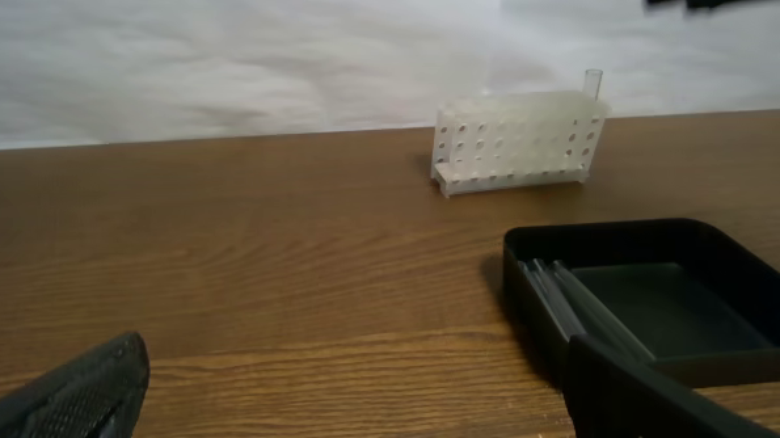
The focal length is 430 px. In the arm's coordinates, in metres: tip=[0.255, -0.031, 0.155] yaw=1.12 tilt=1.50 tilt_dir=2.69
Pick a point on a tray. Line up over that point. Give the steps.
Tray: at (675, 234)
Going straight down, the gripper lands: below the picture
Gap right in the picture: about 0.263 m
Gap up in the picture: about 0.248 m
Picture right, in the arm's axes = (cos(yaw), sin(yaw)) = (cos(1.12), sin(1.12)) = (0.436, 0.900)
Picture up, in the arm's axes = (-sin(yaw), cos(yaw)) = (-0.900, 0.436)
Move = gap right * picture right + gap up * picture up = 0.263 * (0.436, 0.900) + 0.248 * (-0.900, 0.436) = (-0.109, 0.345) m
Target = tip + move = (0.255, -0.031) + (-0.109, 0.345) = (0.146, 0.314) m
Length of the move = sqrt((-0.109)^2 + 0.345^2) = 0.362 m
Already lined up (within 0.02 m)? 0.362 >= 0.02, so no
